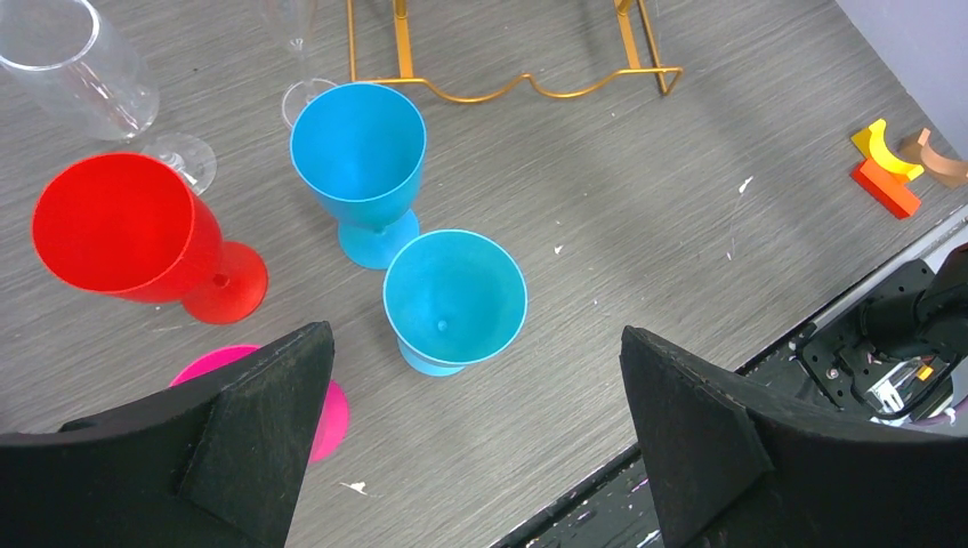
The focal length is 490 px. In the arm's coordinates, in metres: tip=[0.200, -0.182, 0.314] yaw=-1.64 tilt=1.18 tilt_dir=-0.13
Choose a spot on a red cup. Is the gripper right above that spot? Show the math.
Red cup: at (129, 244)
Going straight down, the gripper lands at: (428, 398)
Error right in the image ≈ -0.211 m
Error up in the image ≈ 0.093 m
Image right, in the arm's axes = (cos(yaw), sin(yaw)) = (cos(-1.64), sin(-1.64)) = (-0.069, -0.998)
Image up, in the arm's axes = (-sin(yaw), cos(yaw)) = (0.998, -0.069)
Move = error right × image right + error up × image up = -0.211 × (-0.069, -0.998) + 0.093 × (0.998, -0.069) = (0.107, 0.204) m
Target = tip + move = (0.200, -0.182) + (0.107, 0.204) = (0.307, 0.022) m
Length of the move = √(0.107² + 0.204²) = 0.230 m
Lined up (within 0.02 m)? 0.230 ≥ 0.02, so no
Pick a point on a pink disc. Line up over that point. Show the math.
Pink disc: at (333, 433)
Going straight down, the gripper lands at: (428, 398)
Error right in the image ≈ -0.077 m
Error up in the image ≈ -0.029 m
Image right, in the arm's axes = (cos(yaw), sin(yaw)) = (cos(-1.64), sin(-1.64)) = (-0.069, -0.998)
Image up, in the arm's axes = (-sin(yaw), cos(yaw)) = (0.998, -0.069)
Move = error right × image right + error up × image up = -0.077 × (-0.069, -0.998) + (-0.029) × (0.998, -0.069) = (-0.024, 0.079) m
Target = tip + move = (0.200, -0.182) + (-0.024, 0.079) = (0.176, -0.103) m
Length of the move = √((-0.024)² + 0.079²) = 0.083 m
Lined up before the move (within 0.02 m)? 0.083 ≥ 0.02, so no
